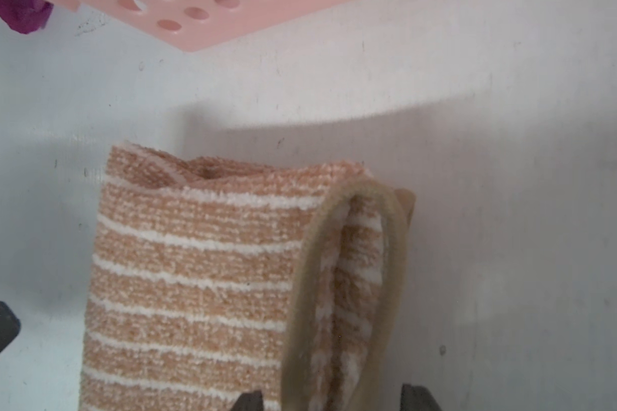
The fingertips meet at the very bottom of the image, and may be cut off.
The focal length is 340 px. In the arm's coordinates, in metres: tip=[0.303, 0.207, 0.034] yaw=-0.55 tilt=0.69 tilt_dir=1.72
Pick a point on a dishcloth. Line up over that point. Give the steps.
Dishcloth: at (247, 262)
Where the gripper would land: (310, 399)
Error right in the picture ≈ -0.019 m
Error up in the picture ≈ 0.034 m
Picture right, in the arm's axes = (cos(yaw), sin(yaw)) = (cos(-0.55), sin(-0.55)) = (0.853, -0.523)
Picture up, in the arm's axes = (-sin(yaw), cos(yaw)) = (0.523, 0.853)
Move = error right × picture right + error up × picture up = -0.019 × (0.853, -0.523) + 0.034 × (0.523, 0.853) = (0.002, 0.039) m
Goal = tip + move = (0.303, 0.207) + (0.002, 0.039) = (0.305, 0.246) m
Length of the move = √(0.002² + 0.039²) = 0.039 m
Lined up before the move (within 0.02 m)? 0.039 ≥ 0.02, so no
